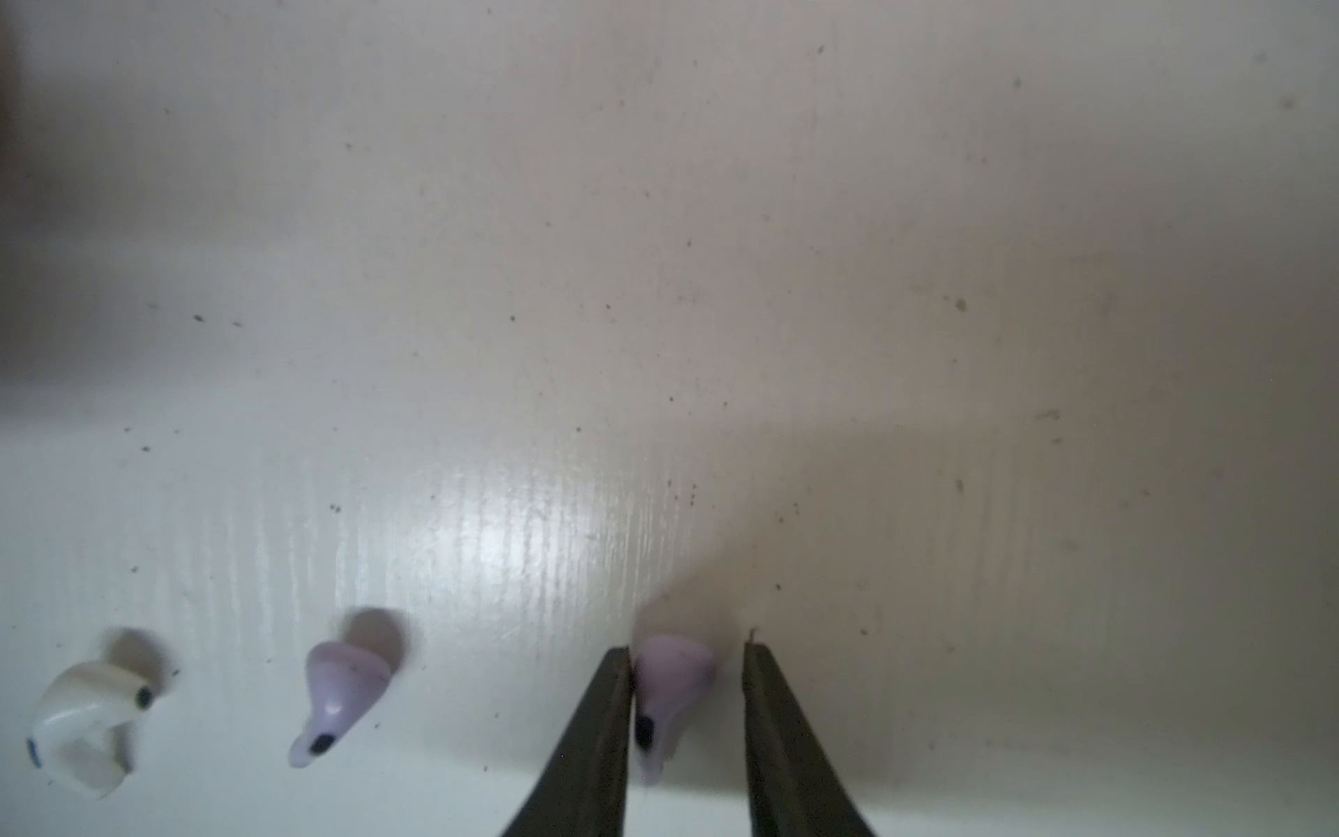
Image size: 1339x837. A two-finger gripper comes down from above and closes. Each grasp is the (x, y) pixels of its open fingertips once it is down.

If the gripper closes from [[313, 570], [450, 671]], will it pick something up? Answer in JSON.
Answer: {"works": false, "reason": "slips"}

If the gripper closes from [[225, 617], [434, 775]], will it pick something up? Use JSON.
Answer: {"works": true}

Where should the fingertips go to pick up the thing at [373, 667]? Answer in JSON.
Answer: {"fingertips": [[212, 654], [486, 719]]}

